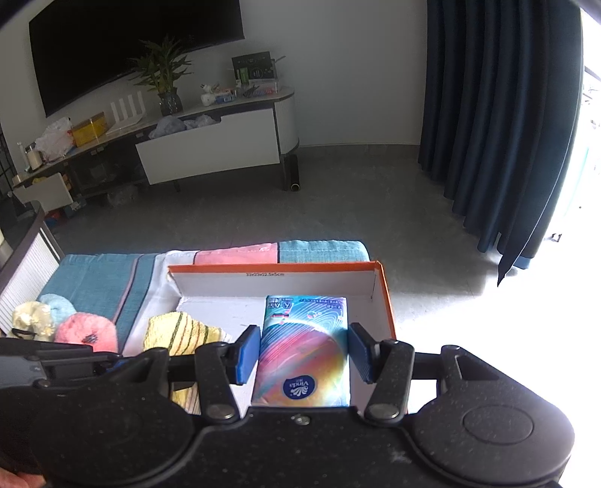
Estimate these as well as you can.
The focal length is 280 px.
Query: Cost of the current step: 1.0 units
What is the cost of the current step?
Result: 1.0 units
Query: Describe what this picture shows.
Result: A two-jawed gripper holds a colourful pack over an open box in a living room, with a TV, a cabinet and a dark curtain in the background.
Query: the depth at the colourful tissue pack seen at 303,348?
Result: 0.115 meters
Query: I want to know how far pixel 453,374 is from the camera.
Result: 0.067 meters
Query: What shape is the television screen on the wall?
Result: It is a flat rectangle.
Query: I want to know how far the TV stand seen at 210,146 is from the camera.
Result: 0.998 meters
